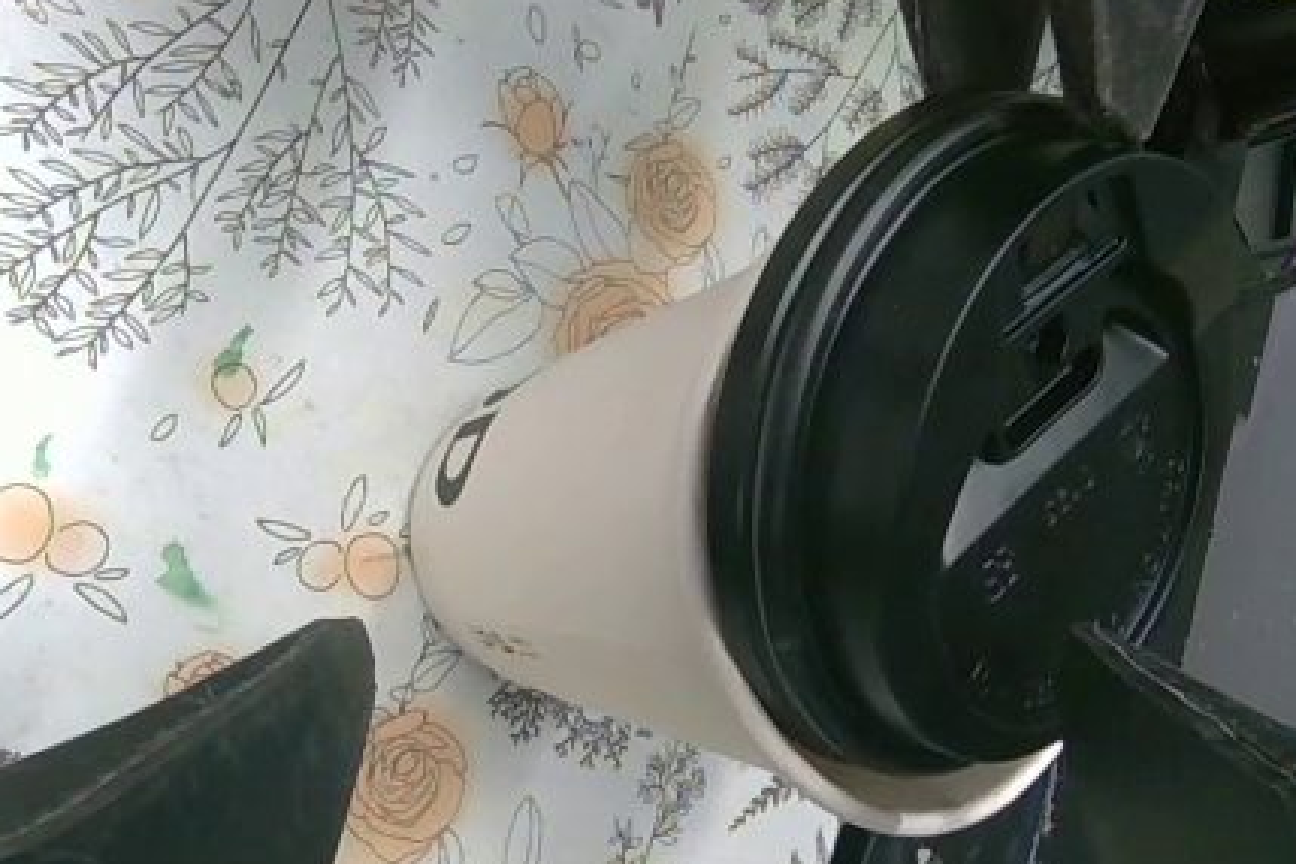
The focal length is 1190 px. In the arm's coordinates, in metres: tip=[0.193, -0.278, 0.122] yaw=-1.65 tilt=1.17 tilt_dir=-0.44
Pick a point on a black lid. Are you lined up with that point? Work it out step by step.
Black lid: at (962, 439)
Spot straight below the gripper: (714, 652)
Gap right in the picture ≈ 0.008 m
Gap up in the picture ≈ 0.023 m
Picture right, in the arm's axes = (cos(yaw), sin(yaw)) = (cos(-1.65), sin(-1.65)) = (-0.079, -0.997)
Picture up, in the arm's axes = (-sin(yaw), cos(yaw)) = (0.997, -0.079)
Move = gap right * picture right + gap up * picture up = 0.008 * (-0.079, -0.997) + 0.023 * (0.997, -0.079) = (0.022, -0.010) m
Target = tip + move = (0.193, -0.278) + (0.022, -0.010) = (0.215, -0.288) m
Distance to move = sqrt(0.022^2 + (-0.010)^2) = 0.024 m
Lined up (within 0.02 m)? 0.024 >= 0.02, so no
